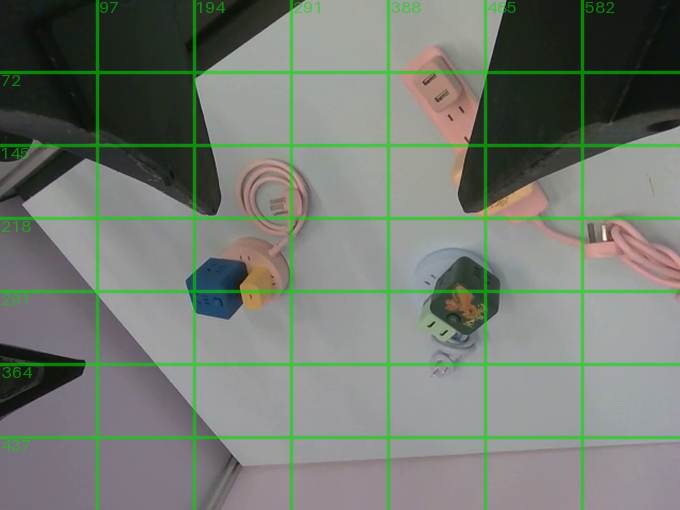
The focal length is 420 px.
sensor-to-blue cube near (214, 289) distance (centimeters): 54.7
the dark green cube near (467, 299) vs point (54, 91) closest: point (54, 91)
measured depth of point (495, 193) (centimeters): 12.3
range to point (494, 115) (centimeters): 11.8
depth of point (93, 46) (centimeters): 7.4
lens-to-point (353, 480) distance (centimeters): 77.0
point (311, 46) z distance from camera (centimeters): 44.5
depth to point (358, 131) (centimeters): 47.5
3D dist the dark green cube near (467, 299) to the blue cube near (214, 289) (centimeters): 31.7
